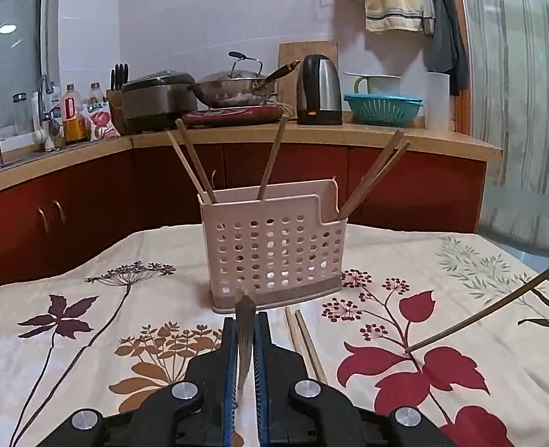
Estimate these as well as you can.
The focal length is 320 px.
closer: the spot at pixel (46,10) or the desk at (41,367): the desk at (41,367)
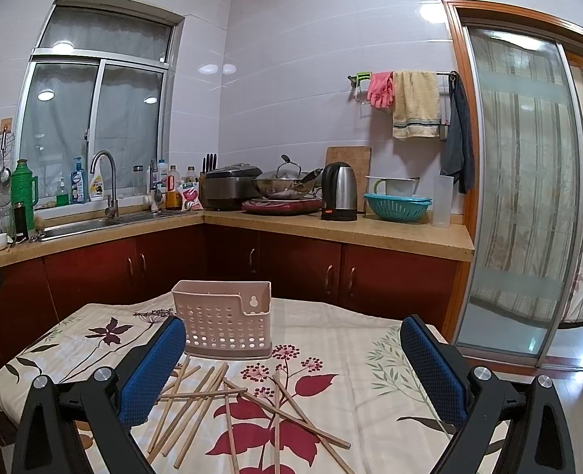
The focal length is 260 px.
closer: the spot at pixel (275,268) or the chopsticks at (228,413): the chopsticks at (228,413)
